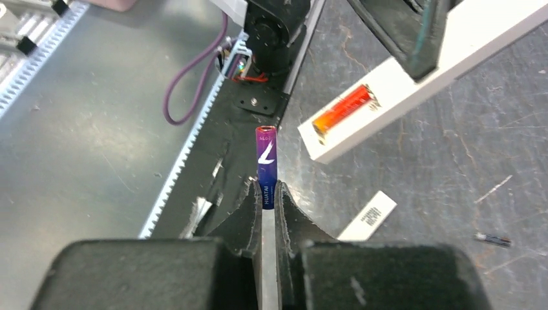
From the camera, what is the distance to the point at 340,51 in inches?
19.19

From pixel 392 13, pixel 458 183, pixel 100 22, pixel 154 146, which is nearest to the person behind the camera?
pixel 392 13

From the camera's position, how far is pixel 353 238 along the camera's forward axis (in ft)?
1.196

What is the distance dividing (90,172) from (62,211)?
6.7 cm

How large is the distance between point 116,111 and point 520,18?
50.8 centimetres

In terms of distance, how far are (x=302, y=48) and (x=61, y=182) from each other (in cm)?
44.9

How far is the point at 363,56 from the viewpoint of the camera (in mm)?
480

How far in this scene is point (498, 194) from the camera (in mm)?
376

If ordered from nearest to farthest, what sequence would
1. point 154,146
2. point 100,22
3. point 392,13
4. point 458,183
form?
point 392,13, point 458,183, point 154,146, point 100,22

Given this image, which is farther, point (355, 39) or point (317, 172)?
point (355, 39)

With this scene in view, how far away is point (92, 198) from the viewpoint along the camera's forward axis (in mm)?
411

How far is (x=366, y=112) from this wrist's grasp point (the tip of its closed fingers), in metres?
0.082

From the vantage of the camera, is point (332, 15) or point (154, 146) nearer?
point (154, 146)

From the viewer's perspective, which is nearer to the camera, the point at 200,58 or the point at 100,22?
the point at 200,58

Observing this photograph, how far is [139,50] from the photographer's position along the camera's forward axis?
0.520 metres

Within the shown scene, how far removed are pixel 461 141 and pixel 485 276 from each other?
0.602 ft

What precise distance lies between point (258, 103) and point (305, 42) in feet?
0.502

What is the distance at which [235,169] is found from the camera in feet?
1.358

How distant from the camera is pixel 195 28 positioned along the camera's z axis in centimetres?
53.0

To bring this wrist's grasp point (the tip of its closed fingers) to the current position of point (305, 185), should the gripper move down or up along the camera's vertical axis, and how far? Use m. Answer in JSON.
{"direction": "down", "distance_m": 0.025}

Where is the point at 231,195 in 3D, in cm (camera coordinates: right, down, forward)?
(-5.9, 5.7, 40.0)

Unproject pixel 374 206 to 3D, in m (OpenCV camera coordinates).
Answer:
(0.138, 0.070, 0.377)

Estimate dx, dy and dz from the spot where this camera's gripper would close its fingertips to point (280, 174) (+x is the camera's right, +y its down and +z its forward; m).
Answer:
(0.013, 0.011, 0.259)

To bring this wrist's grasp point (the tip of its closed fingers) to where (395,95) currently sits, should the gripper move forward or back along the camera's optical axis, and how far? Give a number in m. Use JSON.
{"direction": "forward", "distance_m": 0.019}

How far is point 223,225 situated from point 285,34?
32.6 centimetres

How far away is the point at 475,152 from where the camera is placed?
0.400m

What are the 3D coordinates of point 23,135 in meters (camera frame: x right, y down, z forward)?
(-0.416, -0.033, 0.462)
